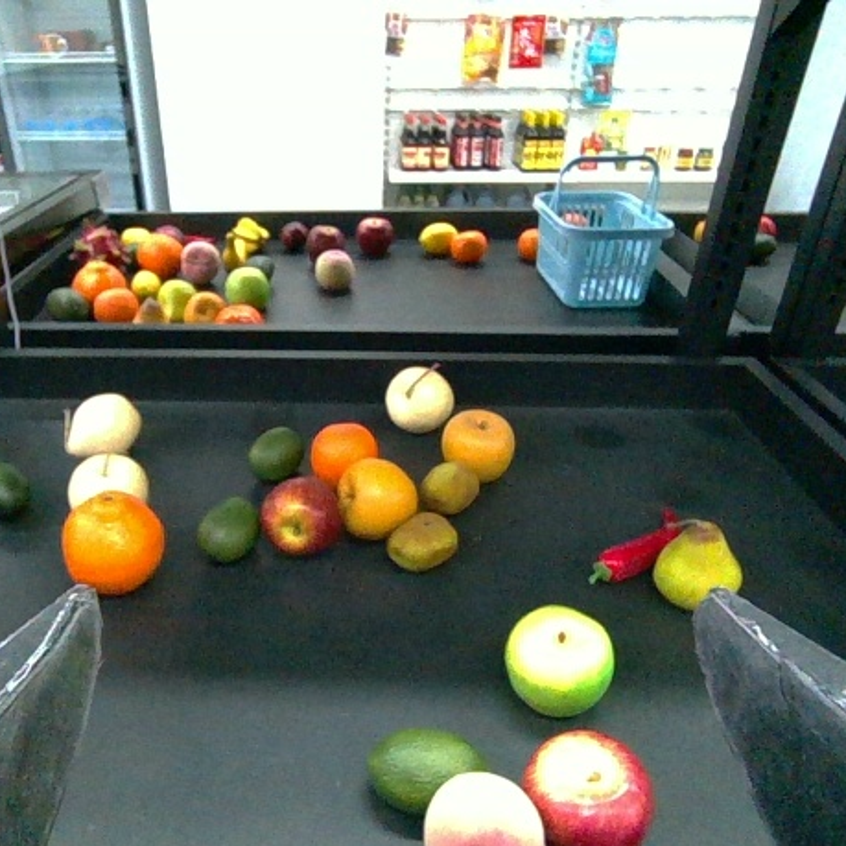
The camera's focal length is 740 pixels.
Prompt: Please say whether the red apple seen at <587, 784> lies to the right of the robot's hand.
Response: yes

Prompt: What's the camera depth reading for the red apple seen at <587, 784>?
Response: 46.3 cm

